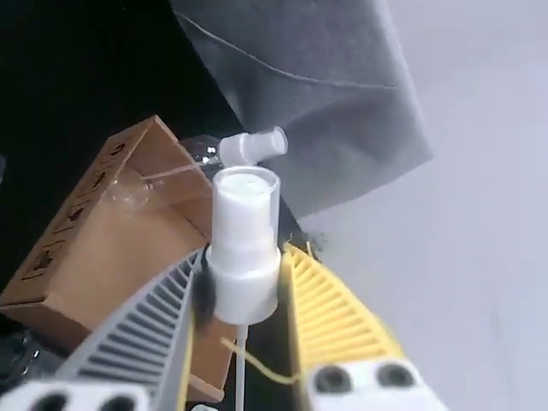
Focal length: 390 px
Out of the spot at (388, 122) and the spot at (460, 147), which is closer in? The spot at (388, 122)
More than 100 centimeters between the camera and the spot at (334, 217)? No
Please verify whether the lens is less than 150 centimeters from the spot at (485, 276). Yes
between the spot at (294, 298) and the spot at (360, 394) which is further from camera The spot at (294, 298)
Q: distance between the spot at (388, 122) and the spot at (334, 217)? 42.8 centimeters
